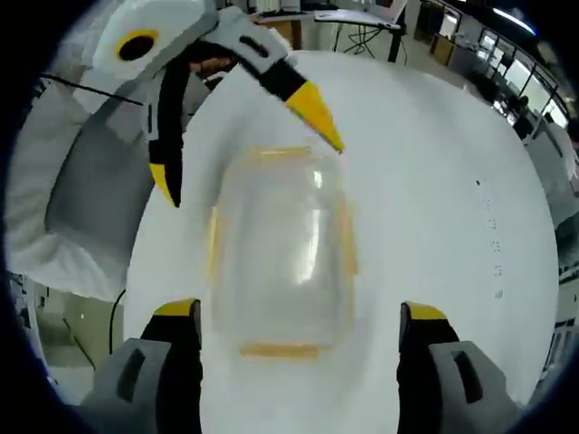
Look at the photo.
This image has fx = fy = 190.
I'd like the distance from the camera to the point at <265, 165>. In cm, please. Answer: 25.9
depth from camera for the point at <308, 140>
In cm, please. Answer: 27.2
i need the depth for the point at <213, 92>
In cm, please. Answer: 36.2
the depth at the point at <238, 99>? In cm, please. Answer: 33.4
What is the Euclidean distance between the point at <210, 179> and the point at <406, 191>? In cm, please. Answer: 28.2
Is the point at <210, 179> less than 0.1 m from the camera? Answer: No.
